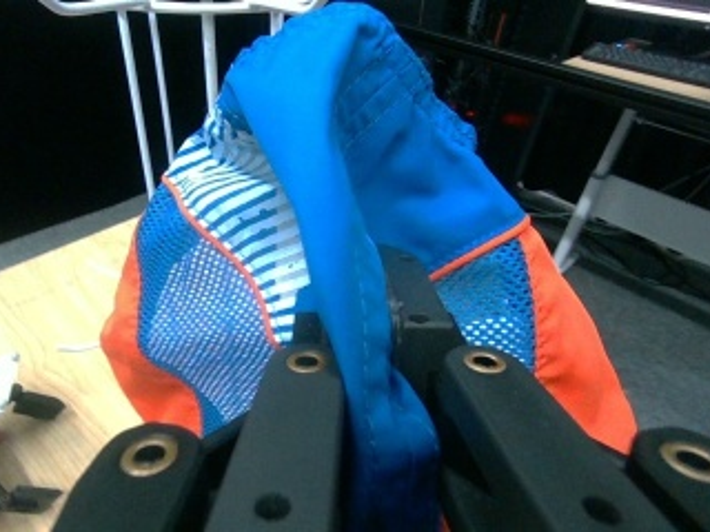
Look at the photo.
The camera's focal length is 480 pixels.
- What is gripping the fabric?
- Gripper
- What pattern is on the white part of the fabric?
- It has blue and white stripes.
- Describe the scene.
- A black gripper holds up a piece of blue fabric with orange edges and mesh panels. Below it to the left is a light wood surface, with a white wire frame standing behind. In the dark background on the right, a keyboard rests on a desk above a grey floor.
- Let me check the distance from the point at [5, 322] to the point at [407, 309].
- about 63 cm
